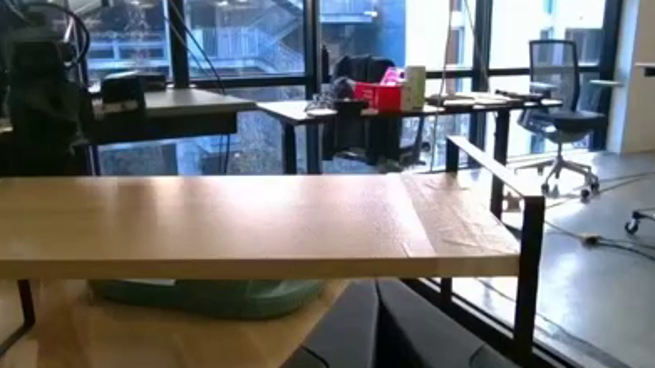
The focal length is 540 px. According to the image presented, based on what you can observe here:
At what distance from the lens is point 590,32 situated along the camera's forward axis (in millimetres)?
5137

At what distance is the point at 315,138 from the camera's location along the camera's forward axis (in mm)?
3785

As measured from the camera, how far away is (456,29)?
15.340ft

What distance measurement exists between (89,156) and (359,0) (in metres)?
3.801

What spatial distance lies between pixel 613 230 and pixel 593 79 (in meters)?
2.390

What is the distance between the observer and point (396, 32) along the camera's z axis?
431.3 centimetres

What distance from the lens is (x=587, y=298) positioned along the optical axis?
2534 mm

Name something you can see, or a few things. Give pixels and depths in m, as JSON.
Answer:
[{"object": "shelf", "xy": [168, 223], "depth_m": 0.355}]

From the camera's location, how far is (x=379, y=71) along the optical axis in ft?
10.413

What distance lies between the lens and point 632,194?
4029 mm

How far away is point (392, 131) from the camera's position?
12.523ft

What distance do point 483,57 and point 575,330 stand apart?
310.0cm

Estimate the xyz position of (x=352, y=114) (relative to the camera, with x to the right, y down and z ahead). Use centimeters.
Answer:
(12.4, -34.3, 273.5)

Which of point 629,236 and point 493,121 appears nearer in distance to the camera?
point 629,236

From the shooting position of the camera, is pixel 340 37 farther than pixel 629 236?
Yes

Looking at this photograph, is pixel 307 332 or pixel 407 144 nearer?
pixel 307 332

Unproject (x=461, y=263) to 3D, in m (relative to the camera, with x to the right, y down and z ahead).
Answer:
(0.070, 0.042, 0.283)

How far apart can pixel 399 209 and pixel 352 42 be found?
3.935 m
